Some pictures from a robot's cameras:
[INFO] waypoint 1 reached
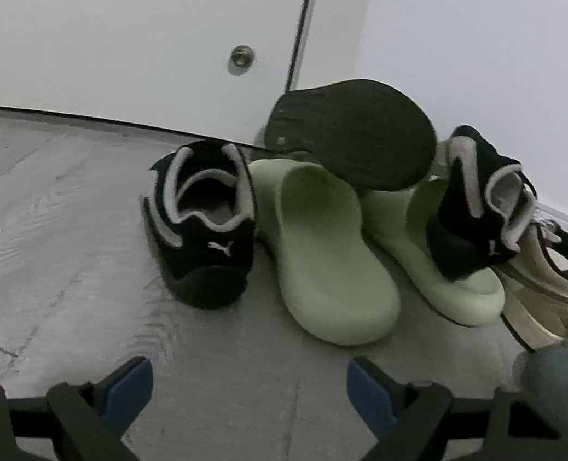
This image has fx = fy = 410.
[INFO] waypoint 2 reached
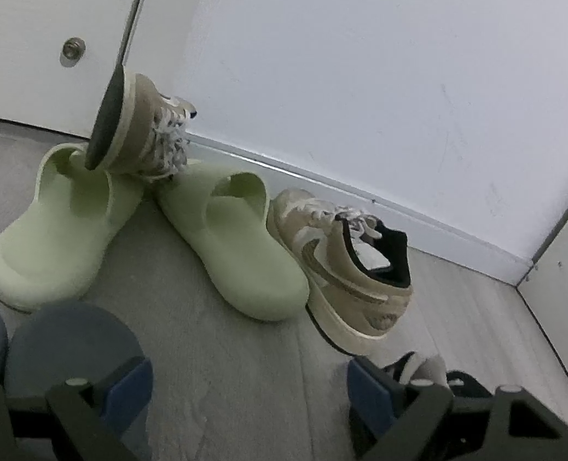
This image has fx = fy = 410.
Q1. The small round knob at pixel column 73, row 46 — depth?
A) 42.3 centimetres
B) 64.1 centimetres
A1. A

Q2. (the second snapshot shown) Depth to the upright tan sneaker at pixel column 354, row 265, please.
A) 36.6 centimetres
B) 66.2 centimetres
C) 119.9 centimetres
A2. A

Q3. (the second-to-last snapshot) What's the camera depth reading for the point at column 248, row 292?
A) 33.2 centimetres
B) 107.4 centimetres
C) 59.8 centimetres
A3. A

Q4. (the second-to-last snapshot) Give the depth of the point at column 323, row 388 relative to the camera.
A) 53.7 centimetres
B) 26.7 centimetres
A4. B

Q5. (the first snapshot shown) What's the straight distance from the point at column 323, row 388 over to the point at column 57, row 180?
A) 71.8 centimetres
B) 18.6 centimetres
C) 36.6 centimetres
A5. C

